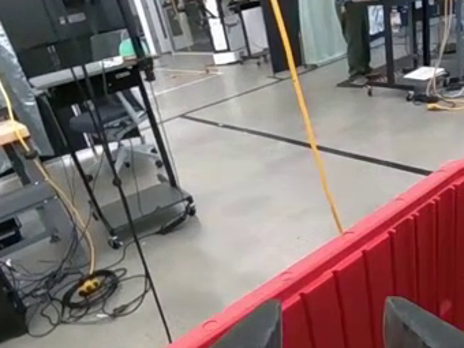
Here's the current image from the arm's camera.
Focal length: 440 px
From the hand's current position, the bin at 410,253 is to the right.
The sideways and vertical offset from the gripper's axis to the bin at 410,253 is 0.093 metres to the right and 0.089 metres down.
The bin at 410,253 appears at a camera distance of 0.382 metres.
